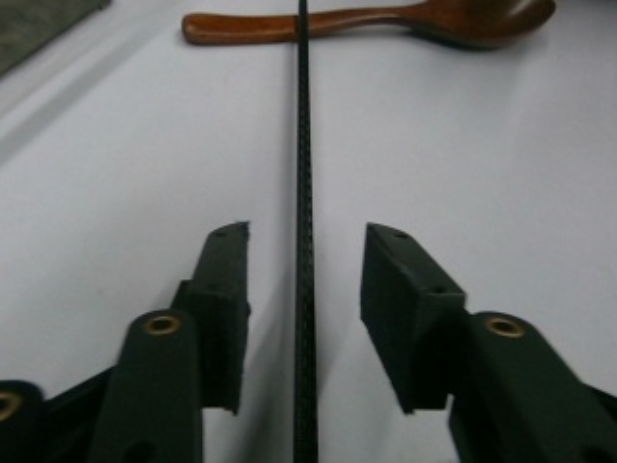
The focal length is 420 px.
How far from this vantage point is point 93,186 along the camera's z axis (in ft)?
0.45

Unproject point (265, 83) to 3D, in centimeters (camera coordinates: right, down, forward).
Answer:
(-1.9, -6.4, 17.9)

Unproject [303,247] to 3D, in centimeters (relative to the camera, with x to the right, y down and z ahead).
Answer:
(-0.2, 0.5, 13.7)

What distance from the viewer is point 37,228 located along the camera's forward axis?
0.413ft

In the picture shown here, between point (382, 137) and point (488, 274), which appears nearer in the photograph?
point (488, 274)

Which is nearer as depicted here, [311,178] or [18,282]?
[18,282]

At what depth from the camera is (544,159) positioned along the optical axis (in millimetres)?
182

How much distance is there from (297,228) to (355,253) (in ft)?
0.07

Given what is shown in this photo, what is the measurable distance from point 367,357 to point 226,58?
14.0 cm

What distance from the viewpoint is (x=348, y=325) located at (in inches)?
5.03

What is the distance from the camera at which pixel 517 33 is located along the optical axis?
209 millimetres

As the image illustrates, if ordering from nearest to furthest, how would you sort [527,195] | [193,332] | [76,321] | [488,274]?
1. [193,332]
2. [76,321]
3. [488,274]
4. [527,195]

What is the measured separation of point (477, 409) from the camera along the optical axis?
0.214 feet

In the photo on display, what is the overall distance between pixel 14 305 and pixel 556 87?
0.24m

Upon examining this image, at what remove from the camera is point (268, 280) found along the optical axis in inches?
5.14

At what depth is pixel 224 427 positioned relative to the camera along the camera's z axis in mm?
107

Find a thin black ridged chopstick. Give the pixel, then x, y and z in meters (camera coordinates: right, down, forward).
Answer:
[301,193], at (-0.003, -0.013, 0.148)

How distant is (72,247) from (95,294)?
18 mm
